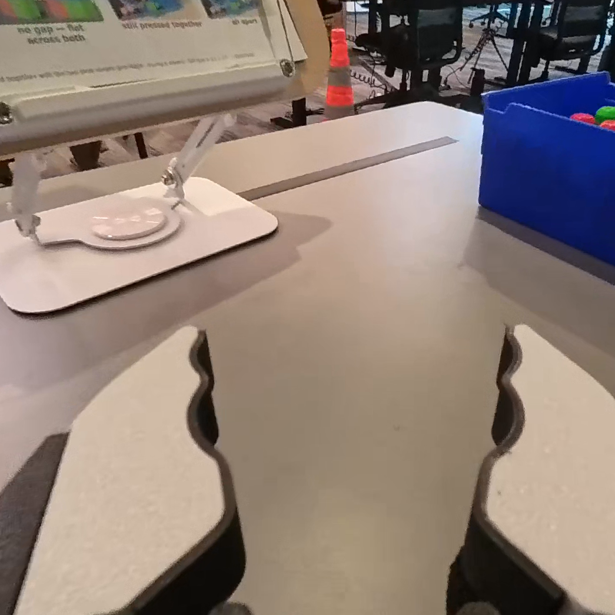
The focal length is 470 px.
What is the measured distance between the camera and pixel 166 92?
0.31 meters

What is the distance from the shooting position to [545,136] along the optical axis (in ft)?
1.29

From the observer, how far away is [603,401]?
0.287 ft

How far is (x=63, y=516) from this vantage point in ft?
0.24

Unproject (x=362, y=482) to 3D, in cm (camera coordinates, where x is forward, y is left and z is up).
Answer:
(22.5, -2.9, -8.8)

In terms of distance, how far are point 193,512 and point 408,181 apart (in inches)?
20.70

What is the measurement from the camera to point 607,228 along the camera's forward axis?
37.6 cm

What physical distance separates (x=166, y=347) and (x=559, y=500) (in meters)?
0.09

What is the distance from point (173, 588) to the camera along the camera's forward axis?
0.204ft

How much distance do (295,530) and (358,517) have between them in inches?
1.16

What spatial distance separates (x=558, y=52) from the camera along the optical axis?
10.496 ft

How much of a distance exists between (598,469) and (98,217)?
1.499ft

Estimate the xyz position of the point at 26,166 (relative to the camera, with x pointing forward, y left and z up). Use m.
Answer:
(0.340, 0.176, 0.086)

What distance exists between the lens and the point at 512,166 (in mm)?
435

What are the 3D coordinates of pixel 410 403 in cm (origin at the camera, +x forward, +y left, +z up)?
(26.8, -6.2, -5.8)

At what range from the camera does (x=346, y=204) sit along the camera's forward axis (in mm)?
499
